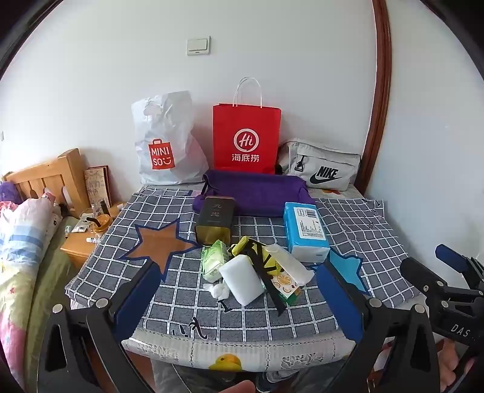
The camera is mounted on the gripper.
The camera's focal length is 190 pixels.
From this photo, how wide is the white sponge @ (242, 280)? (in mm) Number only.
53
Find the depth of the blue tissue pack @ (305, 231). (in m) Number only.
0.397
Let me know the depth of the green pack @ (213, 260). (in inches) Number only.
13.4
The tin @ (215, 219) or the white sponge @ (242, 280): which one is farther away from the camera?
tin
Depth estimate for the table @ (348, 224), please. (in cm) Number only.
51.7
